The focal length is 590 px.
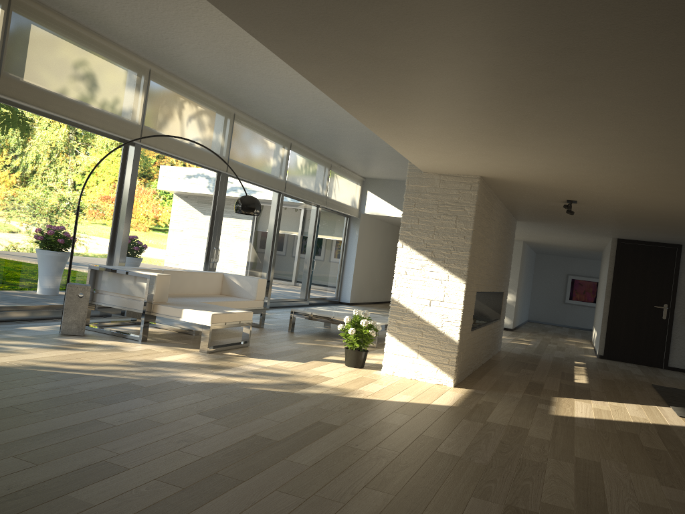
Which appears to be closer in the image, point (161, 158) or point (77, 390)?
point (77, 390)

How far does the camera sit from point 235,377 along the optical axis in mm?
4659

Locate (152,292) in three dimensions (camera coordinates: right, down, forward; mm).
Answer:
(-1835, 420, 5738)

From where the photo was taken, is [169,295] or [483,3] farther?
[169,295]

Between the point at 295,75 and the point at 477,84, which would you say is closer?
the point at 477,84

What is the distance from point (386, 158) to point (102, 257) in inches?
233

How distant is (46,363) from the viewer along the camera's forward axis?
14.1 feet

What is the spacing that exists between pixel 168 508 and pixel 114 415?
1.21 metres

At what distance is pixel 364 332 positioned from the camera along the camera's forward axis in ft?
18.9

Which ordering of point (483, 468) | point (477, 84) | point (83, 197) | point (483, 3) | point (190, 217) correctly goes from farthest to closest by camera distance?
point (190, 217), point (83, 197), point (483, 468), point (477, 84), point (483, 3)

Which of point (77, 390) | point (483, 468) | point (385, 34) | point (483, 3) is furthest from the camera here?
point (77, 390)

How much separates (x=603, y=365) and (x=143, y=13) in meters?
7.51

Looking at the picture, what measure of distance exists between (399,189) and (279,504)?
11.7 metres

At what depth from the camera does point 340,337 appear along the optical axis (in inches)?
312

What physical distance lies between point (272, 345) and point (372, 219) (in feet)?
28.6

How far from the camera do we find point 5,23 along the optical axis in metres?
5.31

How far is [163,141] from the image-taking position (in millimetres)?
7399

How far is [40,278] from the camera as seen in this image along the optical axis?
6121 millimetres

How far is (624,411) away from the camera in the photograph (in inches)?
209

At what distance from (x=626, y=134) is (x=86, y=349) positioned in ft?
14.3

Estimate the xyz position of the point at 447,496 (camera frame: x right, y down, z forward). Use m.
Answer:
(0.48, 1.14, 2.72)

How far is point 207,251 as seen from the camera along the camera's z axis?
8.65 metres

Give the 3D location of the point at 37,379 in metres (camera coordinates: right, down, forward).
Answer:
(-1.96, 0.84, 3.82)
